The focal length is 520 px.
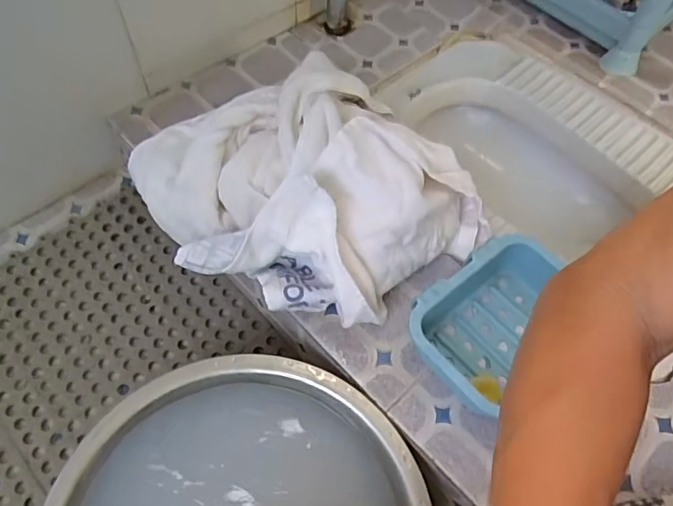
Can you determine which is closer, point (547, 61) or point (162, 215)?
point (162, 215)

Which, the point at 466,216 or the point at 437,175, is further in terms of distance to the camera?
the point at 466,216

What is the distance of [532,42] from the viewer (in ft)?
2.676

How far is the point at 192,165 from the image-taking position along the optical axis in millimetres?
568

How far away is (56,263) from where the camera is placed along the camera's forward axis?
0.674m

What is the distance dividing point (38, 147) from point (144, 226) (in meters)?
0.164

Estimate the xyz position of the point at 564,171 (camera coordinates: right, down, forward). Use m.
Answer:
(0.324, -0.116, 0.744)

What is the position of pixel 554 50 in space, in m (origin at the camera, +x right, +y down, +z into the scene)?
(0.334, -0.311, 0.804)

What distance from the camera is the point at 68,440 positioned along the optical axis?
562 millimetres

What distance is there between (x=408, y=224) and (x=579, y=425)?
277 mm

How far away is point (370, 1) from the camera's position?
860mm

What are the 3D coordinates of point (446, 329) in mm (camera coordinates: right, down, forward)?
(116, 80, 552)

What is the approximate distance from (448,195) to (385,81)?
0.285 metres

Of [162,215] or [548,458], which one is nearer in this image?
[548,458]

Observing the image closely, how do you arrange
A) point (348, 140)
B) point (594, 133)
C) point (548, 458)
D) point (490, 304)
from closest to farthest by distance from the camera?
1. point (548, 458)
2. point (348, 140)
3. point (490, 304)
4. point (594, 133)

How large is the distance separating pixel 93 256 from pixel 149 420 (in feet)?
0.920

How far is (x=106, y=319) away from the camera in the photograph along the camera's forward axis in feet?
2.104

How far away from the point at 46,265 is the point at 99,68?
0.839 feet

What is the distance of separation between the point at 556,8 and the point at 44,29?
0.722m

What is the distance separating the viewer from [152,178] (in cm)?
60.3

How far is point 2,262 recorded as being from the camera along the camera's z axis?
67.1cm

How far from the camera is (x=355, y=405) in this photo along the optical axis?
1.649 feet

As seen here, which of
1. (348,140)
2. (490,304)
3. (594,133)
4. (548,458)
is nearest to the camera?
(548,458)
